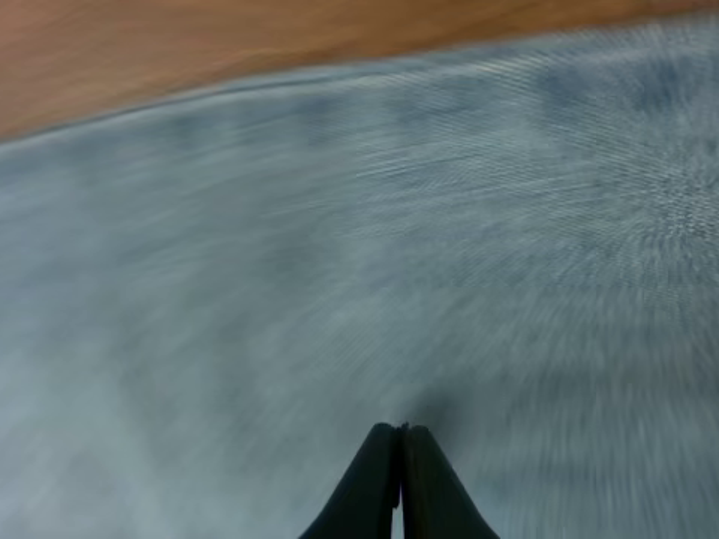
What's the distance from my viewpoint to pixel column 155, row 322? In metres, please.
It's 0.127 m away.
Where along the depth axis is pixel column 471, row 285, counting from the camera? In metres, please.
It's 0.100 m away.
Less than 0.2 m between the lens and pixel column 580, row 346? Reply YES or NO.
YES
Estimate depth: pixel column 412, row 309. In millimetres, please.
105 mm from the camera.
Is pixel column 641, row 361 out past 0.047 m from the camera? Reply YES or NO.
YES
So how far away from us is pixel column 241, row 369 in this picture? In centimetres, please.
Estimated at 12.2 cm.
